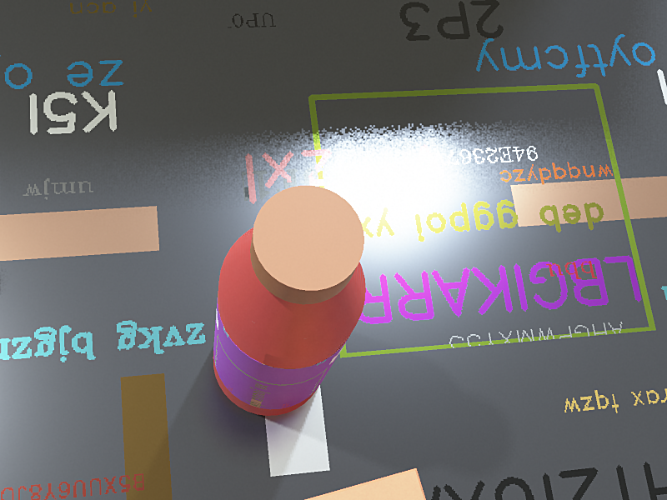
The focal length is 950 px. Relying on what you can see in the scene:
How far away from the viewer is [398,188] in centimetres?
42.4

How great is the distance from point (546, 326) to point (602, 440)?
53 millimetres

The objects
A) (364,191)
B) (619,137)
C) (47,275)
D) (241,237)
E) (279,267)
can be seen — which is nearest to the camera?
(279,267)

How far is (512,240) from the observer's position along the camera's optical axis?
0.42 meters

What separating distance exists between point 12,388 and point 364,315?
14.4 cm

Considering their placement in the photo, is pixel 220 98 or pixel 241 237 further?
pixel 220 98

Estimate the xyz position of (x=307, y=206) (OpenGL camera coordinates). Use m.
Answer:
(-0.007, 0.012, -0.257)

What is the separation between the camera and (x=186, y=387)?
0.38m

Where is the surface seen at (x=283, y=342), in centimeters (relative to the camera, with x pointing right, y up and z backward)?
(-1.5, -2.7, -28.1)

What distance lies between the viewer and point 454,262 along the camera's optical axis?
0.42m

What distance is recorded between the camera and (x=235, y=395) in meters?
0.37

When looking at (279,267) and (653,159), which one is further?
(653,159)

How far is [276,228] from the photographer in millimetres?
254

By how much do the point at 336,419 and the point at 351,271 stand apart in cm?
14.7

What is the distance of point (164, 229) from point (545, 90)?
191mm

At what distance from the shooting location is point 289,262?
251 mm

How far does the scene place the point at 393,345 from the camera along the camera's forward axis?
1.311 ft

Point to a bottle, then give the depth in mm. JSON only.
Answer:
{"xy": [288, 300], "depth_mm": 260}
